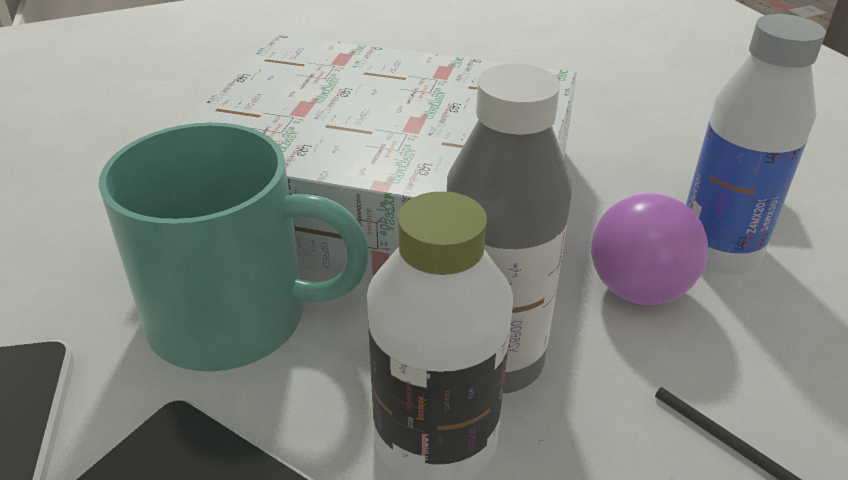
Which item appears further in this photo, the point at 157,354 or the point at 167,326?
the point at 157,354

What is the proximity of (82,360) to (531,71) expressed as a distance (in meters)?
0.248

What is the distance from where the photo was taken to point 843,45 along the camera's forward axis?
1.886 m

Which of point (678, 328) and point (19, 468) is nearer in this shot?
point (19, 468)

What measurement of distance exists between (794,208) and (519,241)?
255 millimetres

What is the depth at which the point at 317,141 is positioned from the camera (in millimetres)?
407

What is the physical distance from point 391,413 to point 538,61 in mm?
400

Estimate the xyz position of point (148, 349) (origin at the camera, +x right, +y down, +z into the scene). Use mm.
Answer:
(-133, 53, 369)

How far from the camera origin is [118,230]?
0.319 metres

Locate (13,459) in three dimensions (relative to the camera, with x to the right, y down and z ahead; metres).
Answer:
(-0.167, 0.089, 0.310)

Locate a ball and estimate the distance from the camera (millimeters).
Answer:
(649,248), 360 millimeters

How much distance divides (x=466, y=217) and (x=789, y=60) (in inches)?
7.47

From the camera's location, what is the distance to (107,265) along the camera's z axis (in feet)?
1.367

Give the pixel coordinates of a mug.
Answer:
[223,259]

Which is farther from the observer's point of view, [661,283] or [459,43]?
[459,43]

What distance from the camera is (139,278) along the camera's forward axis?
331 millimetres

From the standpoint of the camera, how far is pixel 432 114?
1.412 feet

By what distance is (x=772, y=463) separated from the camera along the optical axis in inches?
12.42

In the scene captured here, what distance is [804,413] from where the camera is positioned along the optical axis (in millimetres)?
343
